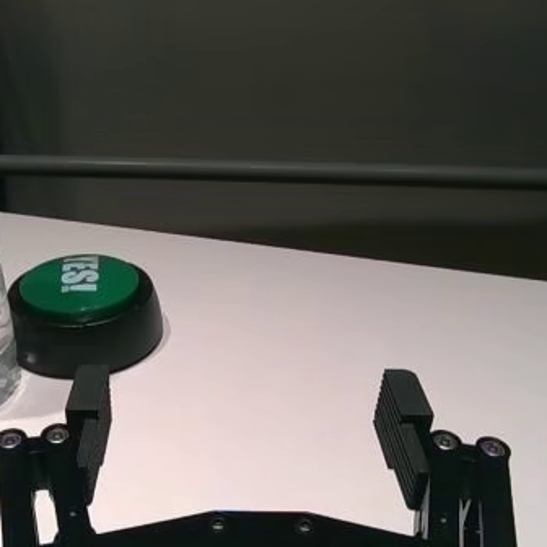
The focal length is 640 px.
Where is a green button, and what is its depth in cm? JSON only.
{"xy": [80, 287], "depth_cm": 34.4}
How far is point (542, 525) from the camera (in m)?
0.252
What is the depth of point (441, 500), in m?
0.130
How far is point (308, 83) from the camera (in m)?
0.860
